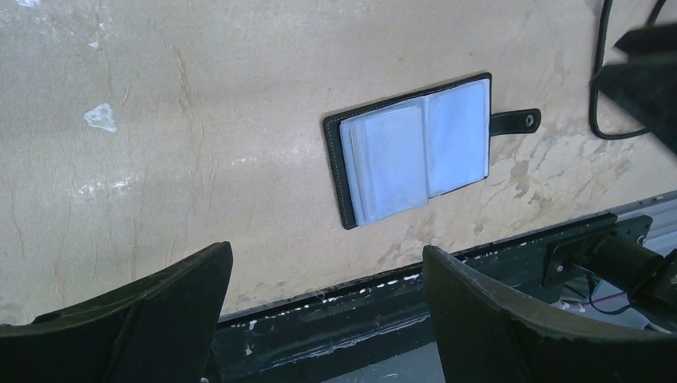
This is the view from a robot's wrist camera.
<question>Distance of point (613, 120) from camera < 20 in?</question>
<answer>Yes</answer>
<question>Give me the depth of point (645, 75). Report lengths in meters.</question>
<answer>0.140 m</answer>
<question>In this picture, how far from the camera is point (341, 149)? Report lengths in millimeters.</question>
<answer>271 mm</answer>
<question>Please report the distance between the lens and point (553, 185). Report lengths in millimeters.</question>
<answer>400 mm</answer>
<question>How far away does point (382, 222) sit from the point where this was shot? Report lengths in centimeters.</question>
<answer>32.6 cm</answer>
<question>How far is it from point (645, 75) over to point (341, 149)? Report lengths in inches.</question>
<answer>7.2 in</answer>
